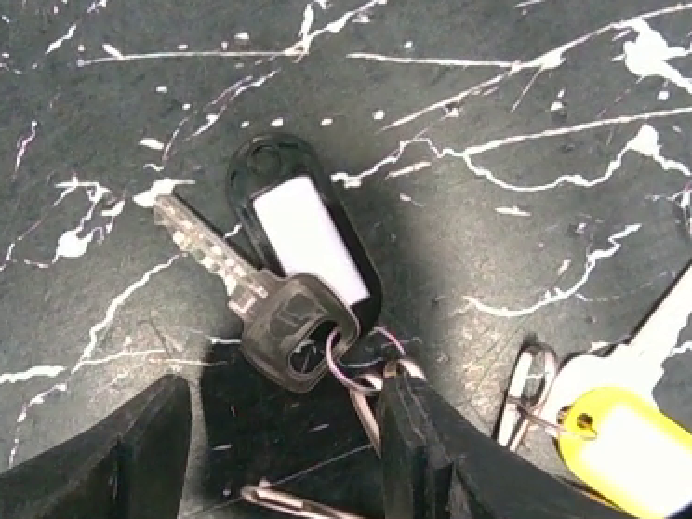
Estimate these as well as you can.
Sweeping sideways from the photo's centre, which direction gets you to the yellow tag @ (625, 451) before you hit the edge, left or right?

Right

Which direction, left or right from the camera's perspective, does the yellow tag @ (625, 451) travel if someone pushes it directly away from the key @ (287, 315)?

Right

